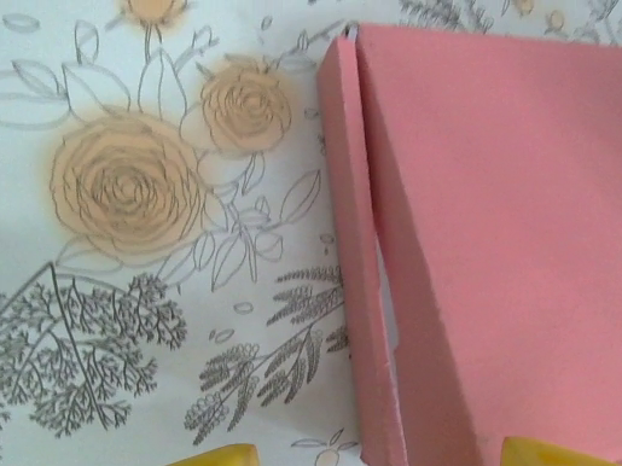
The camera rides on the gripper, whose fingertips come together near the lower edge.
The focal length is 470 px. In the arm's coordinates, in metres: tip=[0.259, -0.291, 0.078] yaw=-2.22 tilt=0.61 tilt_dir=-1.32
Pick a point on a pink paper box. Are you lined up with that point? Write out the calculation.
Pink paper box: pixel (551, 192)
Spot straight below the gripper: (298, 400)
Offset right in the image ≈ 0.063 m
Offset up in the image ≈ 0.062 m
Image right, in the arm's axes = (cos(yaw), sin(yaw)) = (cos(-2.22), sin(-2.22)) = (-0.605, -0.797)
Image up, in the arm's axes = (-sin(yaw), cos(yaw)) = (0.797, -0.605)
Move = offset right * image right + offset up * image up = 0.063 * (-0.605, -0.797) + 0.062 * (0.797, -0.605) = (0.011, -0.088) m
Target = tip + move = (0.259, -0.291) + (0.011, -0.088) = (0.270, -0.379) m
Length of the move = sqrt(0.011^2 + (-0.088)^2) = 0.089 m
Lined up (within 0.02 m)? 0.089 >= 0.02, so no
